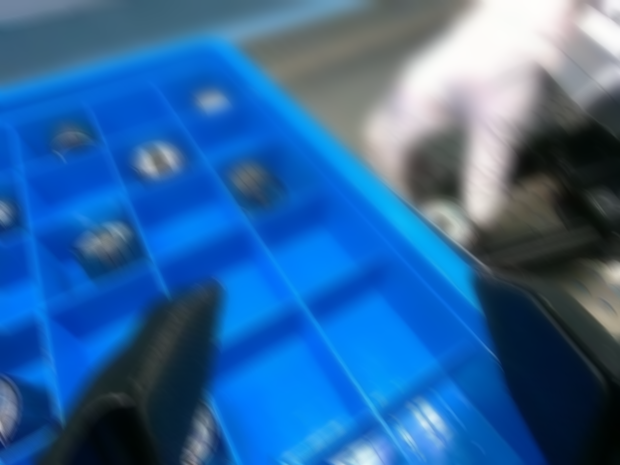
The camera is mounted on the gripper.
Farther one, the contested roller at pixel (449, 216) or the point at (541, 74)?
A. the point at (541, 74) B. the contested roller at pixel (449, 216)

B

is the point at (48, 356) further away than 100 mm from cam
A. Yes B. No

A

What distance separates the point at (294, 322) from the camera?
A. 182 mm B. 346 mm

A

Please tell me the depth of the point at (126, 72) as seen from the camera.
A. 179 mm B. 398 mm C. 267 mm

C

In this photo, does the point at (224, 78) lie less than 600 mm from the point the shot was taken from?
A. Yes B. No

A

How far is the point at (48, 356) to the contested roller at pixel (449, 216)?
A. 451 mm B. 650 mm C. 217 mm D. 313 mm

C

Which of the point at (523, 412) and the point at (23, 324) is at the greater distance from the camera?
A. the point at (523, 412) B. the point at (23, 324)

B

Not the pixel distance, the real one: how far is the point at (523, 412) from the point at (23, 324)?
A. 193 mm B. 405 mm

A

